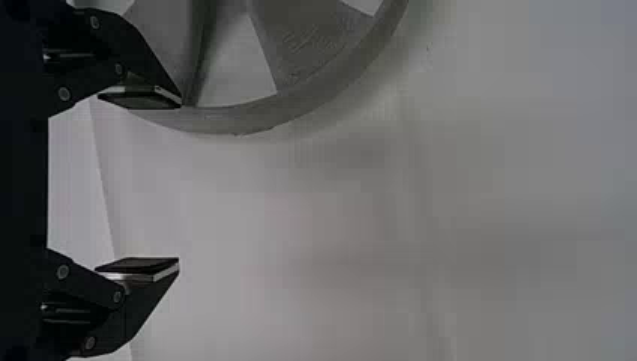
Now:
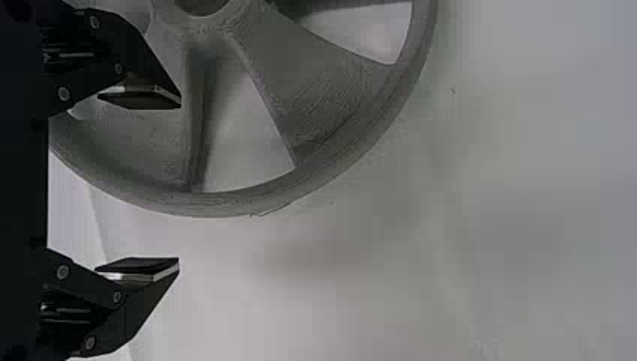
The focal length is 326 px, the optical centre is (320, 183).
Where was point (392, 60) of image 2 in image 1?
[373, 11]
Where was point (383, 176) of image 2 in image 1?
[357, 115]
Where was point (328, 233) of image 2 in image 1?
[303, 160]
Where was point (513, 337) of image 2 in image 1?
[449, 263]
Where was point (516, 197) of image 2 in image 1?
[467, 145]
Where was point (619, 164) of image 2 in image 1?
[556, 126]
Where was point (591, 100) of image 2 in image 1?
[541, 68]
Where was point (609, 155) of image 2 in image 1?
[549, 117]
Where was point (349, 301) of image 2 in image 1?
[314, 220]
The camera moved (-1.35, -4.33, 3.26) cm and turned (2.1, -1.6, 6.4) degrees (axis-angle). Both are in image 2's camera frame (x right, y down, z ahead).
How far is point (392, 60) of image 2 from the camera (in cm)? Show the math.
In image 1: (373, 11)
Lens distortion: small
Corrected for the turn = (373, 11) rotated by (-2.1, 1.6, -6.4) degrees = (363, 20)
Disparity in y = 20 - 60 = -40 px
Pixels from centre = 20 - 183 = -163 px
Depth = (focal length × move down - pixels from centre × move ahead) / disparity = (326 × (-4.33) - (-163) × 3.26) / (-40) = (-1411.58 - (-531.38)) / (-40) = -880.2 / (-40) = 22.0 cm
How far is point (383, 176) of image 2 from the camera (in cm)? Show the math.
In image 1: (357, 115)
Lens distortion: small
Corrected for the turn = (357, 115) rotated by (-2.1, 1.6, -6.4) degrees = (359, 123)
Disparity in y = 123 - 176 = -53 px
Pixels from centre = 123 - 183 = -60 px
Depth = (focal length × move down - pixels from centre × move ahead) / disparity = (326 × (-4.33) - (-60) × 3.26) / (-53) = (-1411.58 - (-195.6)) / (-53) = -1215.98 / (-53) = 22.9 cm
